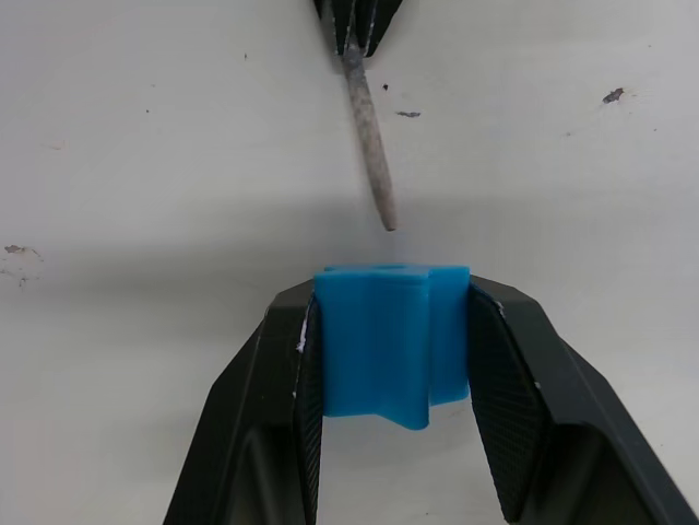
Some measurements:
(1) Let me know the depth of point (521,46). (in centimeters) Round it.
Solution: 12
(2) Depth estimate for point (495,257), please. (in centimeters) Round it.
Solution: 11
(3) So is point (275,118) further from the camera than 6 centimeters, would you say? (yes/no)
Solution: yes
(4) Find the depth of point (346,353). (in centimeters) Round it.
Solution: 8
